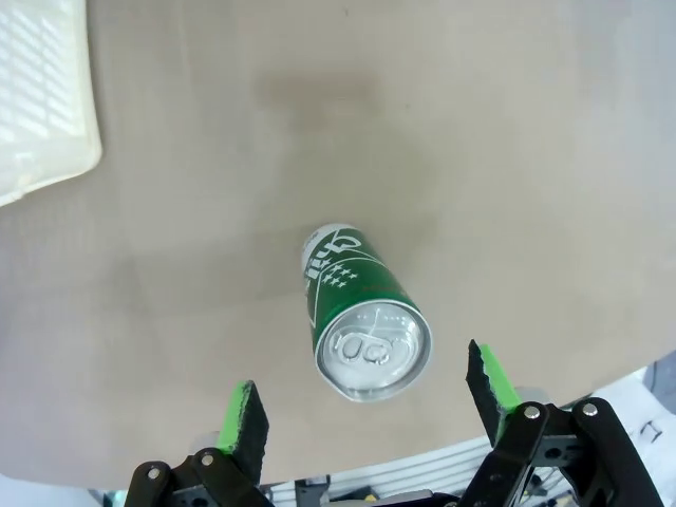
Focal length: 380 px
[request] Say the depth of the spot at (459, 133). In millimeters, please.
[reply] 264 mm
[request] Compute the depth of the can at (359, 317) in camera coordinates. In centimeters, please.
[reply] 15.0 cm
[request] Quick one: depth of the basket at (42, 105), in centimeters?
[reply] 15.8 cm
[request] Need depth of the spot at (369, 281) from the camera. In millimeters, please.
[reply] 167 mm
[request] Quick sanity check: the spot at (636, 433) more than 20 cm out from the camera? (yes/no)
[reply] yes
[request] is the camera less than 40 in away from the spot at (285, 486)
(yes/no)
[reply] yes
